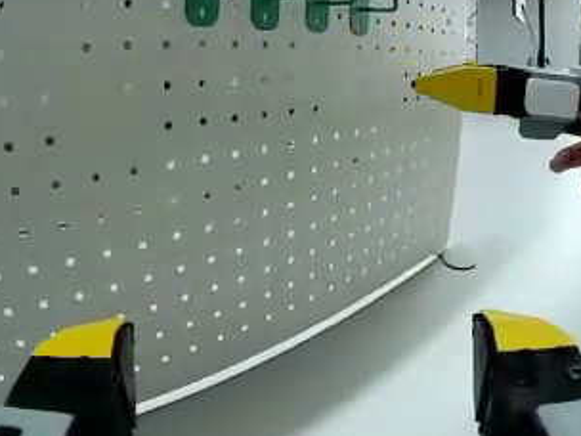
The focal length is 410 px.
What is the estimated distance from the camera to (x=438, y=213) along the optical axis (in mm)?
521

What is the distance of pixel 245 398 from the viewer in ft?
1.09

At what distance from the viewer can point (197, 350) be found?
32.2 cm

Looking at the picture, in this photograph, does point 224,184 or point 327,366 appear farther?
point 327,366

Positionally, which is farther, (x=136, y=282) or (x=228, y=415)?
(x=228, y=415)

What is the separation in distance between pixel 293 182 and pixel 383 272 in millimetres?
199

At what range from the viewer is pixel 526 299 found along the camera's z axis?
43.6 centimetres

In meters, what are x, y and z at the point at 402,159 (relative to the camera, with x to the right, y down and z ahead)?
(0.122, -0.061, 0.426)

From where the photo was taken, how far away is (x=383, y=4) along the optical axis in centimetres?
33.6

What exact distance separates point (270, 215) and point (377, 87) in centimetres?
16.0

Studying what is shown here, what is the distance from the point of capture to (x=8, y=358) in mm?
217

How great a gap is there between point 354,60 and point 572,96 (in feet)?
0.65

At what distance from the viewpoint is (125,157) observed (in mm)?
234

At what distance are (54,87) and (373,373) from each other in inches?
13.56

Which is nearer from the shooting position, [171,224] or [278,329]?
[171,224]

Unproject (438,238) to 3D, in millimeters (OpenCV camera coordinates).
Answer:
(207, 34, 544)

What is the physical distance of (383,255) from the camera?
45.6 cm
